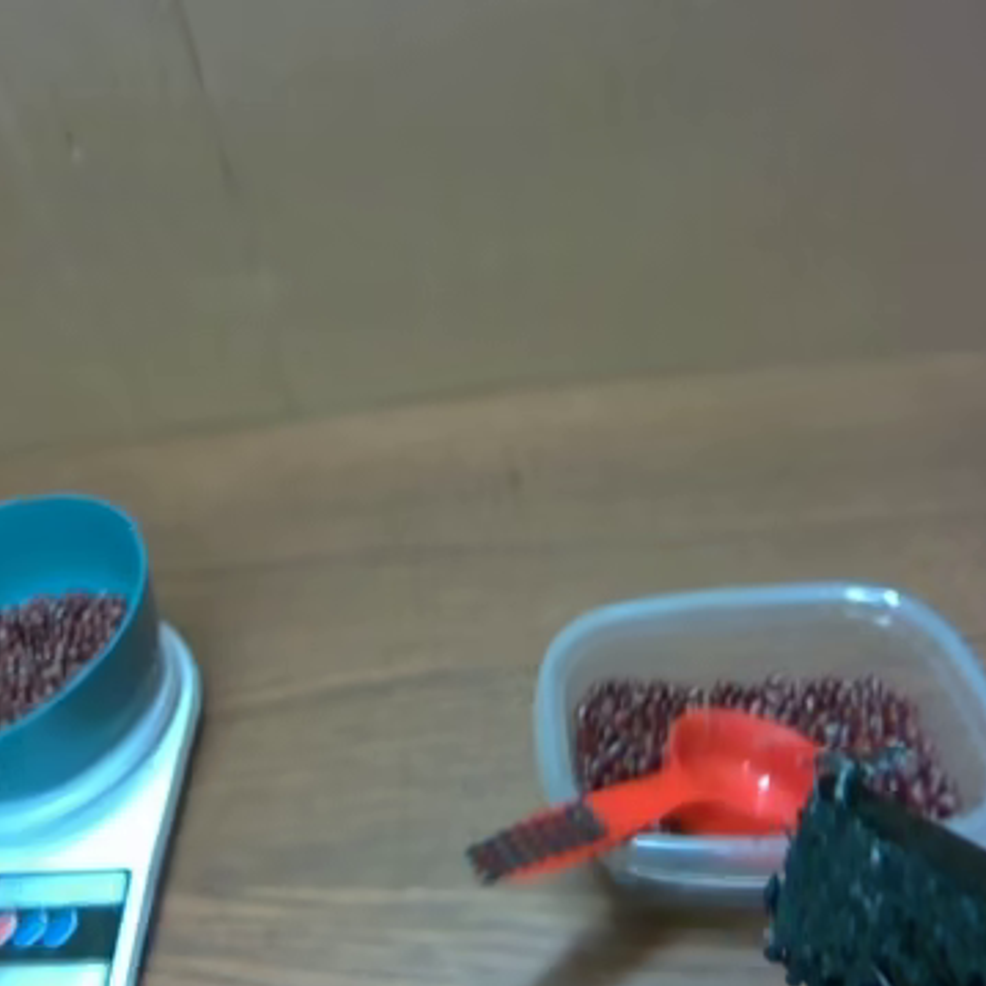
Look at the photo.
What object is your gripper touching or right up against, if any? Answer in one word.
Scoop

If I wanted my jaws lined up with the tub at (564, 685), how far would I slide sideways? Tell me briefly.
Estimate: 7.8 centimeters right.

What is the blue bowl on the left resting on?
The blue bowl is resting on a white scale.

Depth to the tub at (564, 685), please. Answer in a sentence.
The tub at (564, 685) sits about 35.9 centimeters away.

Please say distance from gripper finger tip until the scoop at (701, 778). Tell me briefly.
26.6 centimeters from the fingertips.

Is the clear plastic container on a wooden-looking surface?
Yes, the clear plastic container is on a wooden-looking surface.

